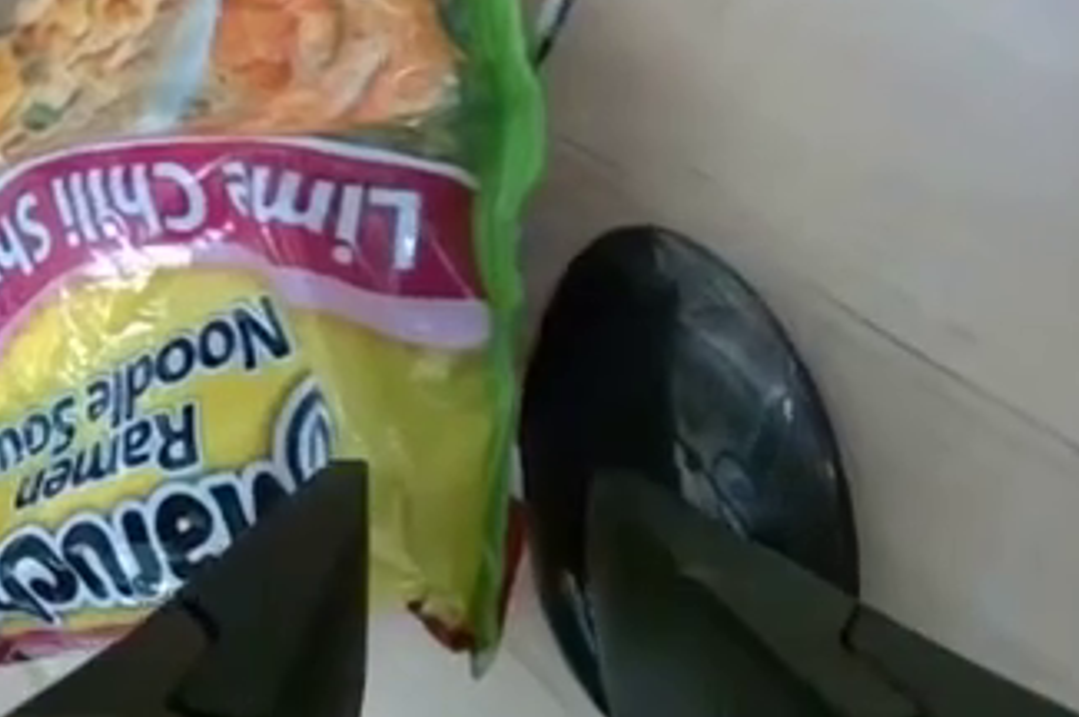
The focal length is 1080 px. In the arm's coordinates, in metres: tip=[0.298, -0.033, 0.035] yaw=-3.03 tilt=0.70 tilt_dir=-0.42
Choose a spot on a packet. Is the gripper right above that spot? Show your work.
Packet: at (204, 293)
Spot straight below the gripper: (515, 501)
Offset right in the image: about -0.038 m
Offset up in the image: about 0.021 m
Image right, in the arm's axes = (cos(yaw), sin(yaw)) = (cos(-3.03), sin(-3.03)) = (-0.994, -0.111)
Image up, in the arm's axes = (-sin(yaw), cos(yaw)) = (0.111, -0.994)
Move = offset right * image right + offset up * image up = -0.038 * (-0.994, -0.111) + 0.021 * (0.111, -0.994) = (0.040, -0.017) m
Target = tip + move = (0.298, -0.033) + (0.040, -0.017) = (0.338, -0.050) m
Length of the move = sqrt(0.040^2 + (-0.017)^2) = 0.043 m
Lined up (within 0.02 m)? 0.043 >= 0.02, so no
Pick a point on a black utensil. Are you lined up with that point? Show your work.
Black utensil: at (698, 419)
Spot straight below the gripper: (515, 501)
Offset right in the image: about 0.007 m
Offset up in the image: about 0.005 m
Image right, in the arm's axes = (cos(yaw), sin(yaw)) = (cos(-3.03), sin(-3.03)) = (-0.994, -0.111)
Image up, in the arm's axes = (-sin(yaw), cos(yaw)) = (0.111, -0.994)
Move = offset right * image right + offset up * image up = 0.007 * (-0.994, -0.111) + 0.005 * (0.111, -0.994) = (-0.006, -0.006) m
Target = tip + move = (0.298, -0.033) + (-0.006, -0.006) = (0.292, -0.039) m
Length of the move = sqrt((-0.006)^2 + (-0.006)^2) = 0.008 m
Lined up (within 0.02 m)? 0.008 < 0.02, so yes
